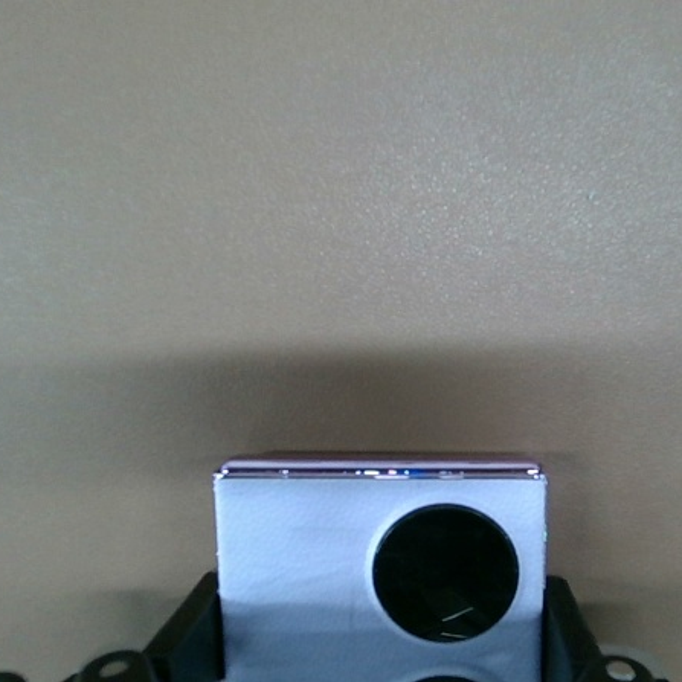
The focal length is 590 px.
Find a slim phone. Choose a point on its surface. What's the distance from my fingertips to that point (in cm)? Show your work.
Where the fingertips would meet: pixel (385, 596), depth ≈ 16.4 cm
Slim phone: pixel (382, 575), depth ≈ 12.7 cm
Ahead = object depth − fingertip depth = 12.7 − 16.4 = -3.7 cm
Right of the fingertips ≈ 0.2 cm
Down from the fingertips ≈ -1.9 cm
Total distance = √(ahead² + right² + down²) = √((-3.7)² + 0.2² + (-1.9)²) = 4.2 cm
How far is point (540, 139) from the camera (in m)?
0.132
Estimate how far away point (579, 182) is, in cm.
13.3
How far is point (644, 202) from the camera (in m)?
0.133
